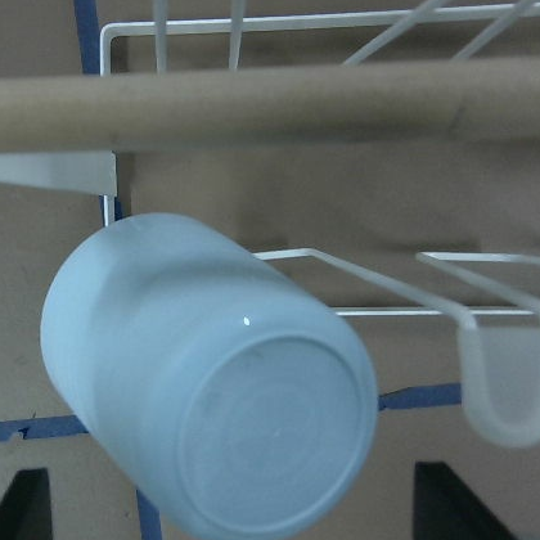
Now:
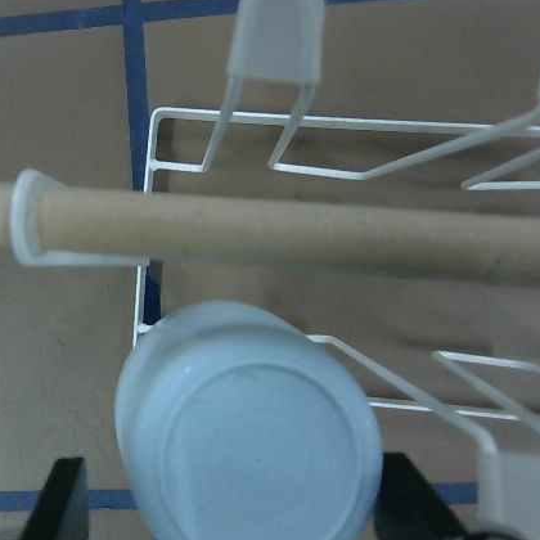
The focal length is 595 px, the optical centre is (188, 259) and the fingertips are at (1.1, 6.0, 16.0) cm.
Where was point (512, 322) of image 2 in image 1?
[500, 214]
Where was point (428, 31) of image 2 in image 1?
out of view
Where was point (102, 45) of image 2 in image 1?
out of view
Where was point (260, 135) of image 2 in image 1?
[219, 44]
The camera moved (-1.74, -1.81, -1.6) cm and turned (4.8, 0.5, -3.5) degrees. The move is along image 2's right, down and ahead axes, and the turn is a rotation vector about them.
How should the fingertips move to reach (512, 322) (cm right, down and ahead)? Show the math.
Same point in image 1: (500, 214)
Lens distortion: small
Without the rotation = (500, 214) rotated by (-4.8, -0.5, 3.5) degrees = (494, 283)
Parallax in y = 283 - 322 = -39 px
Pixels from centre = 283 - 259 = 24 px
Depth = (focal length · move down - pixels from centre · move ahead) / parallax = (595 · (-1.81) - 24 · (-1.6)) / (-39) = (-1076.95 - (-38.4)) / (-39) = -1038.55 / (-39) = 26.6 cm
Right of the camera = (x - centre x) · depth / focal length = (512 - 188) · 26.6 / 595 = 14.5 cm
Down from the camera = (y - centre y) · depth / focal length = (322 - 259) · 26.6 / 595 = 2.8 cm
From the fingertips = (right, down, depth) - fingertips = (14.5, 2.8, 26.6) - (1.1, 6.0, 16.0) = (13.4, -3.2, 10.6) cm
Between the fingers? no
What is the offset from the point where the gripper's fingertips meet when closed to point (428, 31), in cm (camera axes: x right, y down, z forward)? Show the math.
Same point in image 1: out of view, so can't triangulate
Estimated depth ≈ 28.1 cm
Right of the camera = (x - centre x) · depth / focal length = (428 - 188) · 28.1 / 595 = 11.3 cm
Down from the camera = (y - centre y) · depth / focal length = (31 - 259) · 28.1 / 595 = -10.8 cm
From the fingertips = (right, down, depth) - fingertips = (11.3, -10.8, 28.1) - (1.1, 6.0, 16.0) = (10.2, -16.8, 12.1) cm
Between the fingers? no
